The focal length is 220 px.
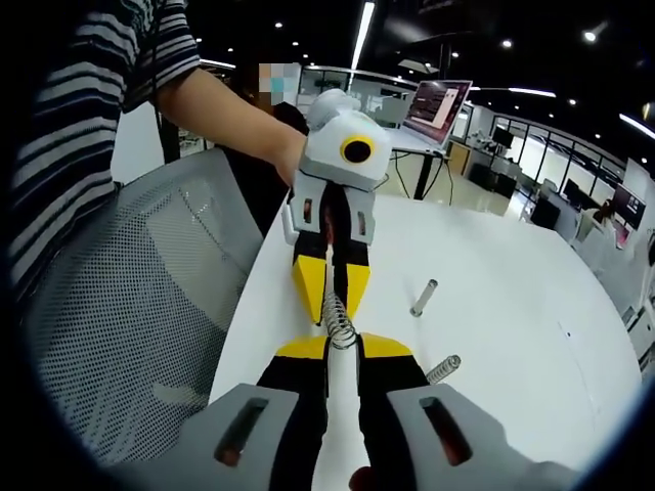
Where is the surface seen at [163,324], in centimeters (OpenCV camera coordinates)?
(-17.6, 8.3, 15.6)

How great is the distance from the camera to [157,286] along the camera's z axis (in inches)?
6.35

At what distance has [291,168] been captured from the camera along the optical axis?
23.2 cm

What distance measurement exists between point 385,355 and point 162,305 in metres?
0.216

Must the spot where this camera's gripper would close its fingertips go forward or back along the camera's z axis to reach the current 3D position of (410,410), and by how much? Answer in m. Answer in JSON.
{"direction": "back", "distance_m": 0.081}

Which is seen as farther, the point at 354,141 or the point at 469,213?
the point at 469,213

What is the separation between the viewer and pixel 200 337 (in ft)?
0.633

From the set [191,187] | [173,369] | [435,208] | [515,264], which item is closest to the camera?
[173,369]

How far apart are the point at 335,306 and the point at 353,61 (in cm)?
586.5

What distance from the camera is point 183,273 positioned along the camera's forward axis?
0.198m

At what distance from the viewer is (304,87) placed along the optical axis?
4451 mm

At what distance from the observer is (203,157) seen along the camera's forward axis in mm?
238

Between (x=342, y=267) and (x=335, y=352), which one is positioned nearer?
(x=342, y=267)

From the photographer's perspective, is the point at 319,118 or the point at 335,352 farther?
the point at 335,352

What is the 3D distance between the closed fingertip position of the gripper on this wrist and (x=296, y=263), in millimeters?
65

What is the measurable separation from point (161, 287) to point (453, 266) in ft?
1.443

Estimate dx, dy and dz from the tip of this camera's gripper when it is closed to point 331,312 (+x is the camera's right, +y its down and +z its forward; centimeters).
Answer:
(-0.7, -1.5, 1.4)

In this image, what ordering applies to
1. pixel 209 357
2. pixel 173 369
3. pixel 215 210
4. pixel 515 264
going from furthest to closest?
pixel 515 264 > pixel 215 210 > pixel 209 357 > pixel 173 369

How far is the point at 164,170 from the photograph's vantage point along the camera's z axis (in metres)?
0.179

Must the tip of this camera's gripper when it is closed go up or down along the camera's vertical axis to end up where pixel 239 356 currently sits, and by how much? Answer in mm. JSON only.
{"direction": "down", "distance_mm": 56}

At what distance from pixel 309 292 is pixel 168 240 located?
0.174 meters

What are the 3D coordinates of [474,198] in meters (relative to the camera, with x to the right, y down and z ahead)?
(2.298, -0.734, 3.031)

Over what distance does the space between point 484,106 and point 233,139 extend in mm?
6471

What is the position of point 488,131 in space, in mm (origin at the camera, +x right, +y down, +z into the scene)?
(4047, -2966, 4123)

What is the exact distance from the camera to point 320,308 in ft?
0.471

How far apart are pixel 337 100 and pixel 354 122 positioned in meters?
0.031

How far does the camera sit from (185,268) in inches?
8.00
